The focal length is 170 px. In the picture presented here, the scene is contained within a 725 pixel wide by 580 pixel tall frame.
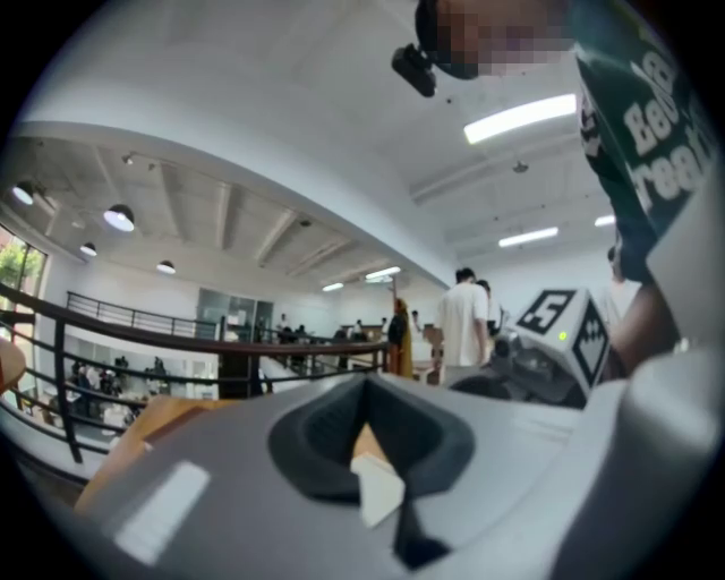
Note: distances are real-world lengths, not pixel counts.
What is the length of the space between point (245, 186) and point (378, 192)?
1582 millimetres

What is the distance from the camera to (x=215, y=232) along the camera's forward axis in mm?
3890

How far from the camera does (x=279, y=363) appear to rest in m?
3.883

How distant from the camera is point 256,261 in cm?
565.2

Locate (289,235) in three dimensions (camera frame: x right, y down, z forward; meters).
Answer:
(-2.044, -1.492, 4.320)

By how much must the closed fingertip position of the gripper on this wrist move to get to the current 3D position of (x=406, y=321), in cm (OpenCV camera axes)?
(36.2, 22.8, 137.3)

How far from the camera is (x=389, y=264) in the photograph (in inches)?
206.11

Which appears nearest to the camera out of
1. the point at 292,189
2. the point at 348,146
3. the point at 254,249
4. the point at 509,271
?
the point at 292,189

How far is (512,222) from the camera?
296.8 cm

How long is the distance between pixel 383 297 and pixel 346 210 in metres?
4.413

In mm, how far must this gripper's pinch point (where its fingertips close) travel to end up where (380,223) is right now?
2054

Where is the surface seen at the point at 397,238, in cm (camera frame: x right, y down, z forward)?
(43.4, -68.6, 220.6)

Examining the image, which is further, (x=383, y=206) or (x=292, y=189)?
(x=383, y=206)

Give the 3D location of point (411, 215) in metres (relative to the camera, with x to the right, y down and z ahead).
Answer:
(0.790, -1.239, 2.675)

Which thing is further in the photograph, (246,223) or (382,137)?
(246,223)

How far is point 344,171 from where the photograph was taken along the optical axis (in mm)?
1662

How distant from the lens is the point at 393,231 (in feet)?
7.106

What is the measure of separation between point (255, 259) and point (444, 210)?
6.212m

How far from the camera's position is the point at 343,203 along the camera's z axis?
5.188 feet

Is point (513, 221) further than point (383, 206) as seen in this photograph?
Yes

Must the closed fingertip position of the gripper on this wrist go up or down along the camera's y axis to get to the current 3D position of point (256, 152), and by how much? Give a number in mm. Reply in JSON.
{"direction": "up", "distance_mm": 1119}

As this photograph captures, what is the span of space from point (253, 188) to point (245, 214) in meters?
3.367

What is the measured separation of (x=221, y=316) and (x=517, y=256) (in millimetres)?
9096

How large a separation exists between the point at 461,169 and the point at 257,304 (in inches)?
270.13

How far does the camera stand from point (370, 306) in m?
5.865

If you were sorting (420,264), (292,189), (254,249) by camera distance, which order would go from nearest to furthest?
(292,189) < (420,264) < (254,249)

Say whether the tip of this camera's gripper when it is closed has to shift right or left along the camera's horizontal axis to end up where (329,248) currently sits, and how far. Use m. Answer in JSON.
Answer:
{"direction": "left", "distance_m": 1.011}
